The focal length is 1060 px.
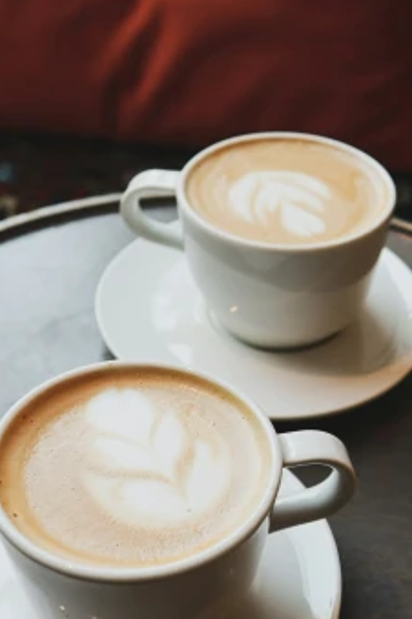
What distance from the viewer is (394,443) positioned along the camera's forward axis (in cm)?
64

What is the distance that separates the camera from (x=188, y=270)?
0.74 metres

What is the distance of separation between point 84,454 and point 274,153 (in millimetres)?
308

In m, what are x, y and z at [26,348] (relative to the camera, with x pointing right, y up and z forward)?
(-0.12, -0.03, 0.71)

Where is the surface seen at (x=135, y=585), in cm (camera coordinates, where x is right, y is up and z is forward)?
(-3, -11, 43)

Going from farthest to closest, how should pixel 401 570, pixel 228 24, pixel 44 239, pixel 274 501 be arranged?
1. pixel 228 24
2. pixel 44 239
3. pixel 401 570
4. pixel 274 501

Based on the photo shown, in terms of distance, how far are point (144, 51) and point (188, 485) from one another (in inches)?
30.9

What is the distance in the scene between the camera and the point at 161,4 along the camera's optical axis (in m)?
1.16

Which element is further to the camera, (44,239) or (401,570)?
(44,239)

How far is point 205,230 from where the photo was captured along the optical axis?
63cm

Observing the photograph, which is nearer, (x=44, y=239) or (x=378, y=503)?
(x=378, y=503)

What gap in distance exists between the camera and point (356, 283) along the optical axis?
2.14ft

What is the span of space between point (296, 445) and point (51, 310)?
305 mm

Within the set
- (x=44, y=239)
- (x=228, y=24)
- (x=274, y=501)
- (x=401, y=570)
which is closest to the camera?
(x=274, y=501)

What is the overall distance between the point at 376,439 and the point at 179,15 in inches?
25.9

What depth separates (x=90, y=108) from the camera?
1.19m

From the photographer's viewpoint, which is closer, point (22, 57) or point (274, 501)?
point (274, 501)

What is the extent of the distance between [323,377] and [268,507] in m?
0.21

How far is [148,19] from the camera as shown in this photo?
1.16 meters

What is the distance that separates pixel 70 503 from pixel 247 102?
758 millimetres

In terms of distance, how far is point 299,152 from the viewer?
728 millimetres

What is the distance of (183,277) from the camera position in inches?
29.1

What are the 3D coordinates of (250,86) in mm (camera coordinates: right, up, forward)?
(48, 240, 1147)
